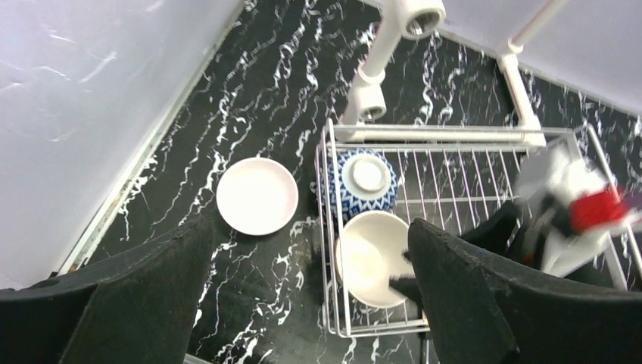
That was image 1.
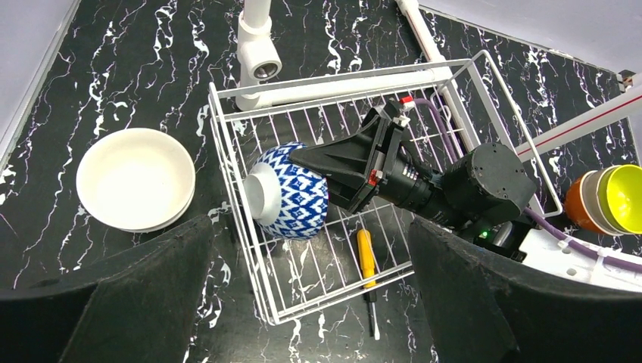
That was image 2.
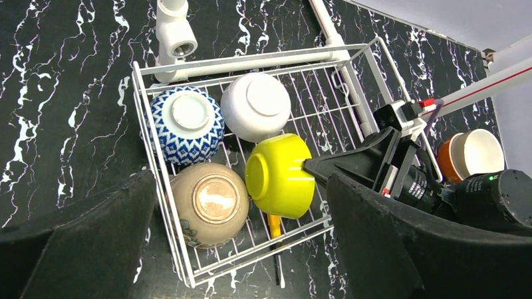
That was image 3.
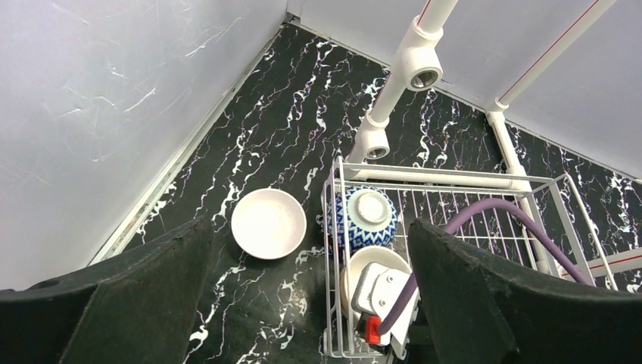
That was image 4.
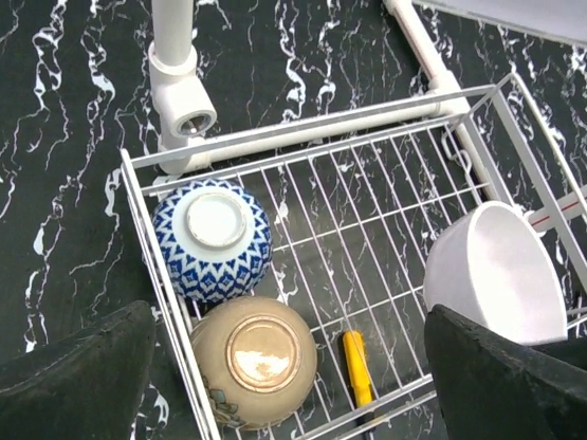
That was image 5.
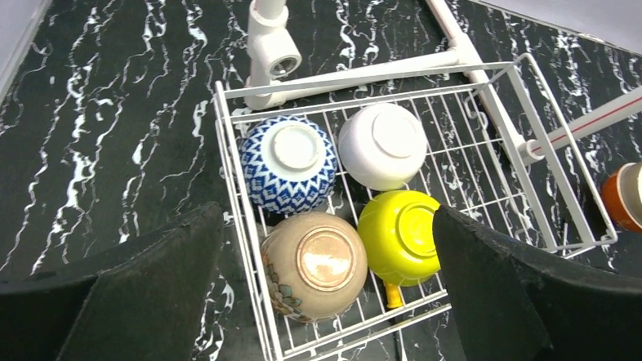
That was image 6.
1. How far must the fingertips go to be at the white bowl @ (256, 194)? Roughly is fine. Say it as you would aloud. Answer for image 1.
Thirty-five centimetres.
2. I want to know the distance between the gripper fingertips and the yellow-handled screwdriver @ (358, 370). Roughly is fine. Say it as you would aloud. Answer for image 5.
Thirty-three centimetres.
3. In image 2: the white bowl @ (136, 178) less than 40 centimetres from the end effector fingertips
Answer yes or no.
Yes.
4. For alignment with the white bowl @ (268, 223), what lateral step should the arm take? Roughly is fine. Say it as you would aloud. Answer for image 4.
Seven centimetres to the left.
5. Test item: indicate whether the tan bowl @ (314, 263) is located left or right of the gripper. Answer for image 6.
Left.
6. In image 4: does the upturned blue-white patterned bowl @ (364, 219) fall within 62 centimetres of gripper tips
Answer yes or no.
Yes.
